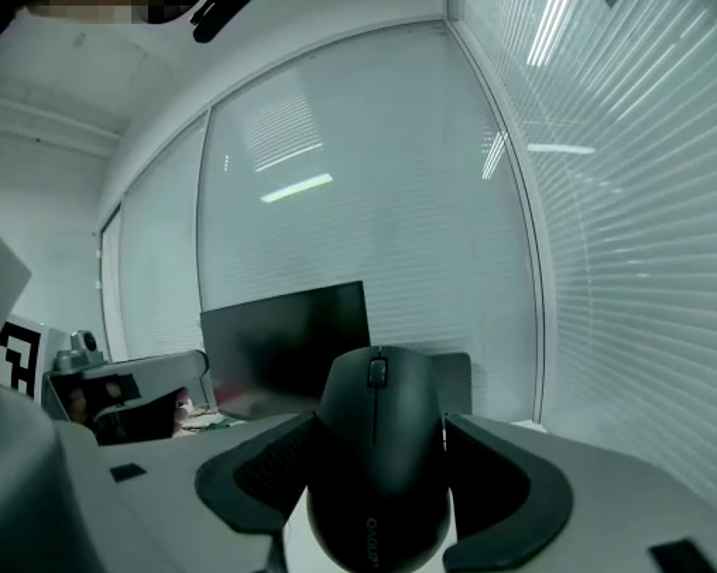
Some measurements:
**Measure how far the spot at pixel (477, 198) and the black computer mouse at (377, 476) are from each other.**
65.9 centimeters

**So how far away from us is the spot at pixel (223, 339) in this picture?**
60.3 centimeters

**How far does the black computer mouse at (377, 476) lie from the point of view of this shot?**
7.0 centimeters

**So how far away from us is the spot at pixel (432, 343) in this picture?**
56.8 centimeters

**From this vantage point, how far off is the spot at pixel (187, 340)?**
90.2 centimeters

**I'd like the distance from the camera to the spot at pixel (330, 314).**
45.0 centimeters

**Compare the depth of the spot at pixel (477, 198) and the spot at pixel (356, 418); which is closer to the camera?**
the spot at pixel (356, 418)

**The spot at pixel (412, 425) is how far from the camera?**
8.6 centimeters

